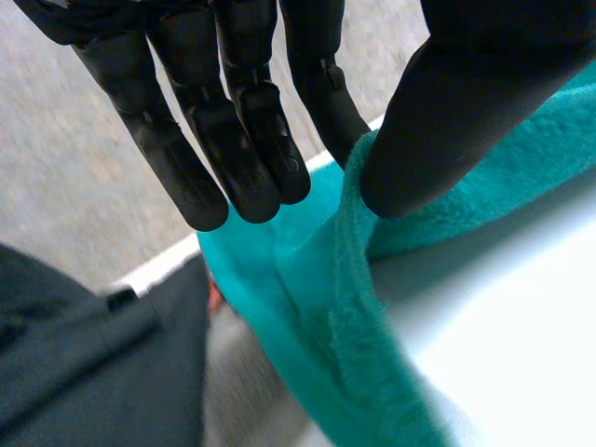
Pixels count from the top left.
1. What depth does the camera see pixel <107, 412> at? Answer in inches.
Approx. 7.6 inches.
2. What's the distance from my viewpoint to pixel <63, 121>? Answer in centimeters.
Approx. 49.2 centimeters.
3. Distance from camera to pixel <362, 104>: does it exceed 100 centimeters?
No.
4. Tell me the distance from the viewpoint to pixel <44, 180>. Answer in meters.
Approx. 0.500 meters.
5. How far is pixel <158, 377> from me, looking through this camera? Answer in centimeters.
Approx. 20.6 centimeters.
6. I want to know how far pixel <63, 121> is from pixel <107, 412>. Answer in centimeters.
Approx. 44.2 centimeters.
